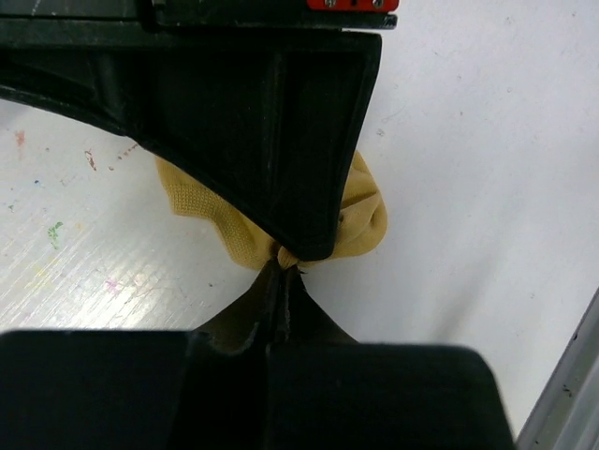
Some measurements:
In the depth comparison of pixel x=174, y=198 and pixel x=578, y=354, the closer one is pixel x=174, y=198.
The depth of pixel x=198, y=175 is 10 centimeters.
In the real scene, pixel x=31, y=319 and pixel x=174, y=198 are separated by 7 centimeters, point to point.
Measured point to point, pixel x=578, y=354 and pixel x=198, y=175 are 20 centimeters apart.
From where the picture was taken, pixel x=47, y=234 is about 14 centimeters away.
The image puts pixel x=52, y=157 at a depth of 14 centimeters.
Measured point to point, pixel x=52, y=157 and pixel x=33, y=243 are 3 centimeters apart.
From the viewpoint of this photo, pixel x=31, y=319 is 14 centimeters away.
